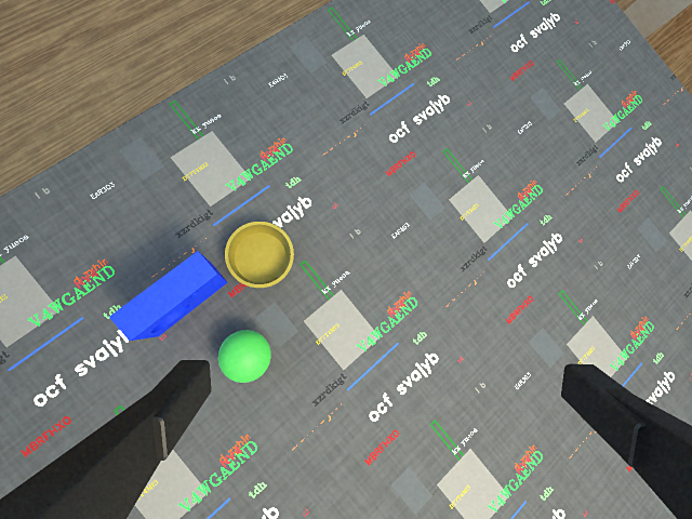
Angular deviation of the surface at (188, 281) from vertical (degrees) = 90
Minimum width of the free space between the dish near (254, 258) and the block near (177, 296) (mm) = 7
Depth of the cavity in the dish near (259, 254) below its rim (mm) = 18
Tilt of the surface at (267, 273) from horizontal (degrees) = 0
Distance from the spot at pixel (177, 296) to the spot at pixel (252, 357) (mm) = 74
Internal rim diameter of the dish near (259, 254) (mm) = 54
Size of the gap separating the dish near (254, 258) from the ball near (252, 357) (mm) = 36
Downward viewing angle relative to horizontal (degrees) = 76
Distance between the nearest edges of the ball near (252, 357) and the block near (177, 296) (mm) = 39
